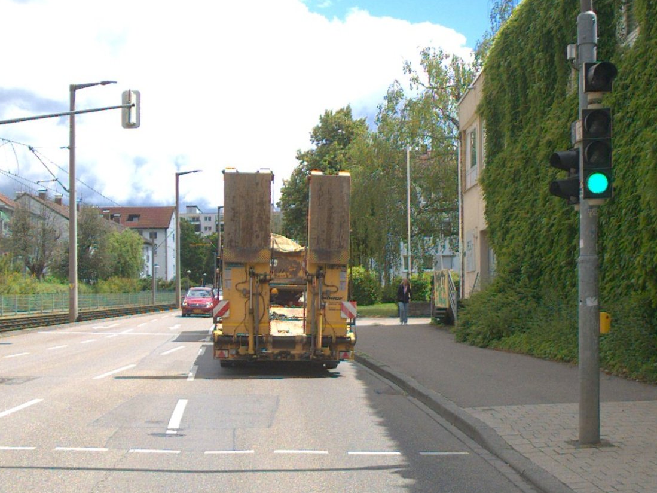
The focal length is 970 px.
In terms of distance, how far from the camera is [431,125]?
55185 mm

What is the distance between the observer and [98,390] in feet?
48.2

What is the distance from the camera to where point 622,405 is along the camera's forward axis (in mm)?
11531

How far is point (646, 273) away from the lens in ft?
48.3

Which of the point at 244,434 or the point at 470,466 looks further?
the point at 244,434

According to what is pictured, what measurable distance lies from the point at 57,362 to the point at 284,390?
7.30 metres

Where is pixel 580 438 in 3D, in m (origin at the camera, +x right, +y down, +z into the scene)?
(2.51, 1.82, 9.59)

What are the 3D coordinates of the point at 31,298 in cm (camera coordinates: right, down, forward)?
(-1965, 326, 6359)

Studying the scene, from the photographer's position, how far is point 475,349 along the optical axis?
22.1m

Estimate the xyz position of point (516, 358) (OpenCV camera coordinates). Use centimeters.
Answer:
(369, 209, 1895)

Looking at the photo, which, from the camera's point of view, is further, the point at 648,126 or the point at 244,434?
the point at 648,126

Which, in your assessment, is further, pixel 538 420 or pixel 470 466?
pixel 538 420

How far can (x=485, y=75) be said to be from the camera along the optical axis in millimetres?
32295

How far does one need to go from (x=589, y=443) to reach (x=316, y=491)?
2985 mm

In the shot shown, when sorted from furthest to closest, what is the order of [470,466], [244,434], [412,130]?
[412,130], [244,434], [470,466]

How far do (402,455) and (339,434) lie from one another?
57.0 inches

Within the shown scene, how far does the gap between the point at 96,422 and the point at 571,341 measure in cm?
992

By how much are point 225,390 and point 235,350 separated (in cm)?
171

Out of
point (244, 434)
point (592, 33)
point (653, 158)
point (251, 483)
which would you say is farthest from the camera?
point (653, 158)

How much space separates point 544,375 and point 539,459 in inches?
274

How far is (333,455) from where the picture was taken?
9.22 m

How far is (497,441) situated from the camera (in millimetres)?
9611

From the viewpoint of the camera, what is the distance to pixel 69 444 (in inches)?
381
